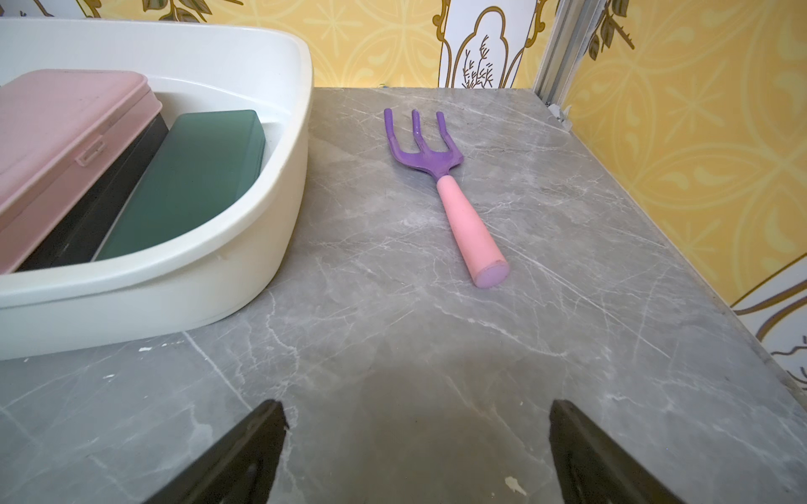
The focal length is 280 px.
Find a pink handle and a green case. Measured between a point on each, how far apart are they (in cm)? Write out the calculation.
Pink handle: at (486, 263), depth ≈ 19.1 cm
Green case: at (203, 170), depth ≈ 21.7 cm
Difference in the image plane ≈ 21.9 cm
Depth difference = 21.7 - 19.1 = 2.6 cm
Total distance = √(difference in the image plane² + depth difference²) = √(21.9² + 2.6²) = 22.1 cm
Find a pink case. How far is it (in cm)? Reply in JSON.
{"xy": [74, 116], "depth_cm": 19.7}
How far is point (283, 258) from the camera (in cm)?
20.9
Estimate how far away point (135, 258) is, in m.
0.10
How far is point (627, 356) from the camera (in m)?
0.18
